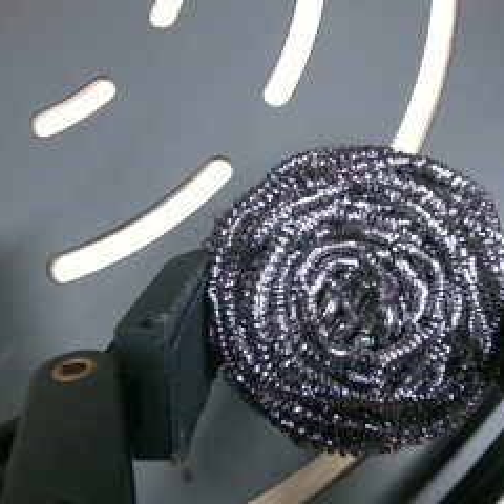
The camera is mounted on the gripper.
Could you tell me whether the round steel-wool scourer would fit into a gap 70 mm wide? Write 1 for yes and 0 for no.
1
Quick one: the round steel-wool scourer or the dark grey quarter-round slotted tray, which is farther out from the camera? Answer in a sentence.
My answer is the dark grey quarter-round slotted tray.
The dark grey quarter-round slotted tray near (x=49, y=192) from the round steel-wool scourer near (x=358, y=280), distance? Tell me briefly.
96 mm
